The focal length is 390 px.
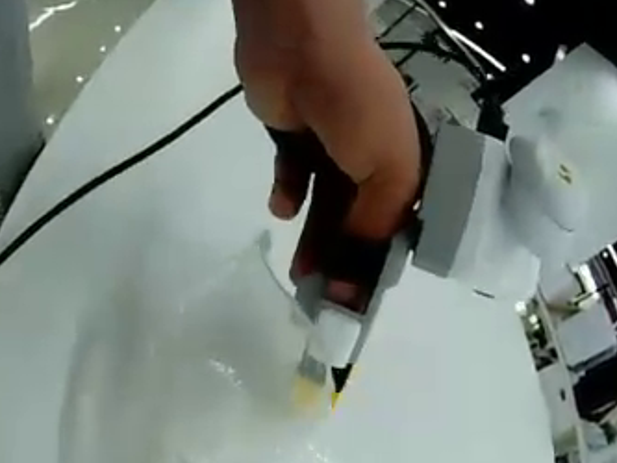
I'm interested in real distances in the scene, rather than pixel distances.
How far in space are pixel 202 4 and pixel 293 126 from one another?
2.370 feet

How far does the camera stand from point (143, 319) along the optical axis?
196 mm

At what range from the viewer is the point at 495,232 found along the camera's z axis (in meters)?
0.143

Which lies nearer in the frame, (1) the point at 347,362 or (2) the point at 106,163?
(1) the point at 347,362

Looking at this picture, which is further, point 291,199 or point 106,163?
point 106,163

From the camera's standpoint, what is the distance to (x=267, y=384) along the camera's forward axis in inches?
9.17

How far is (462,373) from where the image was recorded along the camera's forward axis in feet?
1.590

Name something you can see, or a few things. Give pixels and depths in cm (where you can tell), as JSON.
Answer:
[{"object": "black cable", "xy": [91, 186]}, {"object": "bag", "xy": [236, 360], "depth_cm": 22.6}]

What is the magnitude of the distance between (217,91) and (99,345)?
35.7 centimetres

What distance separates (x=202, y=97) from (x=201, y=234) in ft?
0.688

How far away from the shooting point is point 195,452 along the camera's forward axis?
0.170 meters

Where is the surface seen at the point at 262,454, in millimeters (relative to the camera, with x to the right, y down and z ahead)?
(-22, 127, 198)

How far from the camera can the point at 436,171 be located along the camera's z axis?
14.7 centimetres

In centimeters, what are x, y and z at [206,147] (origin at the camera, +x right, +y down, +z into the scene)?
(-8.9, -8.0, 34.8)

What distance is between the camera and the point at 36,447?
0.116m

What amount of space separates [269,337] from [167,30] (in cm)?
46.1

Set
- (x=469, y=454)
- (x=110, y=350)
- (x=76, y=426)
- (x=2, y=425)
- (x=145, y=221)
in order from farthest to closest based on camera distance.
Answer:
(x=469, y=454) > (x=145, y=221) > (x=110, y=350) > (x=76, y=426) > (x=2, y=425)

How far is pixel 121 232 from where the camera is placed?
0.728 ft
